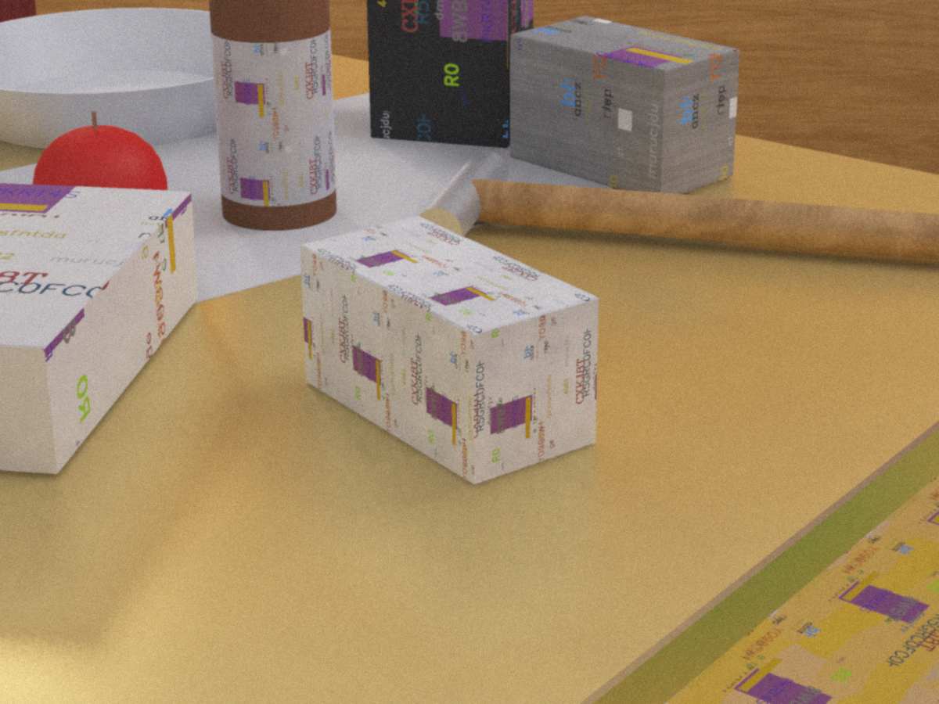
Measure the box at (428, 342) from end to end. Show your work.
Physical size ≈ 15.2 cm
Edge pixels: (302, 285), (595, 417)
Size in the image = √((595 - 302)² + (417 - 285)²) = 321 px
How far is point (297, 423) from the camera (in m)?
0.845
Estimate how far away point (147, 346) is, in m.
0.907
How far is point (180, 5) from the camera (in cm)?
364.9
